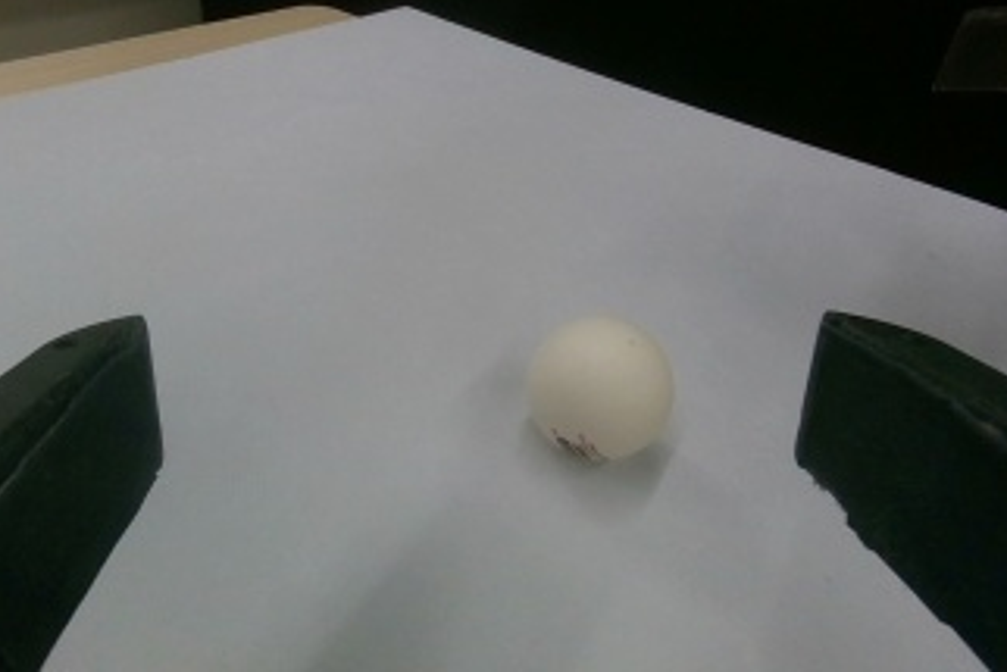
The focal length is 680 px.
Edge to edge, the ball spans 1.5 in.
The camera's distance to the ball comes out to 6.9 in.
